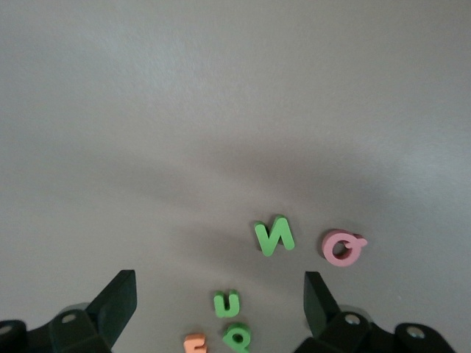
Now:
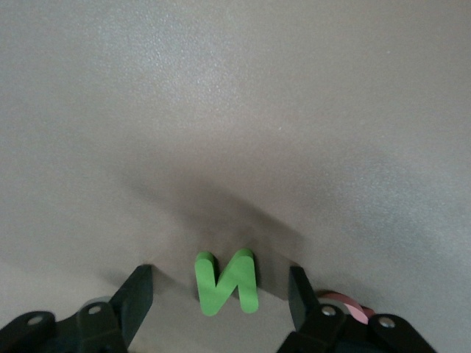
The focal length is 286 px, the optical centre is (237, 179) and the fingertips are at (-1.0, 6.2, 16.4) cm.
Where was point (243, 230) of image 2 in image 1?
[277, 204]
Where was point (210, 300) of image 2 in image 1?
[267, 247]
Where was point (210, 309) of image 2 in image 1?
[268, 252]
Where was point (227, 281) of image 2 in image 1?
[274, 234]
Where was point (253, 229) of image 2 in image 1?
[282, 202]
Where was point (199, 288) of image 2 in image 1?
[259, 241]
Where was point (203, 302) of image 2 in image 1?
[263, 248]
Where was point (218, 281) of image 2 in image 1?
[269, 235]
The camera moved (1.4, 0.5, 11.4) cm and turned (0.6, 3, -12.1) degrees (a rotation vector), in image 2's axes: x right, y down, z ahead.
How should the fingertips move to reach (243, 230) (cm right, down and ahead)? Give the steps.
Match in image 1: (277, 204)
Lens distortion: small
Without the rotation = (277, 204) rotated by (-0.6, -3, 12.1) degrees = (256, 213)
Disparity in y = 213 - 230 = -17 px
Pixels from centre = 213 - 179 = 34 px
Depth = (focal length * move down - pixels from centre * move ahead) / disparity = (286 * 0.5 - 34 * 11.4) / (-17) = (143 - 387.6) / (-17) = -244.6 / (-17) = 14.4 cm
Right of the camera = (x - centre x) * depth / focal length = (243 - 237) * 14.4 / 286 = 0.3 cm
Down from the camera = (y - centre y) * depth / focal length = (230 - 179) * 14.4 / 286 = 2.6 cm
From the fingertips = (right, down, depth) - fingertips = (0.3, 2.6, 14.4) - (-1.0, 6.2, 16.4) = (1.3, -3.6, -2.0) cm
Between the fingers? no
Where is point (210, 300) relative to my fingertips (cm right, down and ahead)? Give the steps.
Match in image 1: (267, 247)
Lens distortion: small
Without the rotation = (267, 247) rotated by (-0.6, -3, 12.1) degrees = (237, 253)
Disparity in y = 253 - 300 = -47 px
Pixels from centre = 253 - 179 = 74 px
Depth = (focal length * move down - pixels from centre * move ahead) / disparity = (286 * 0.5 - 74 * 11.4) / (-47) = (143 - 843.6) / (-47) = -700.6 / (-47) = 14.9 cm
Right of the camera = (x - centre x) * depth / focal length = (210 - 237) * 14.9 / 286 = -1.4 cm
Down from the camera = (y - centre y) * depth / focal length = (300 - 179) * 14.9 / 286 = 6.3 cm
From the fingertips = (right, down, depth) - fingertips = (-1.4, 6.3, 14.9) - (-1.0, 6.2, 16.4) = (-0.4, 0.1, -1.5) cm
Between the fingers? yes
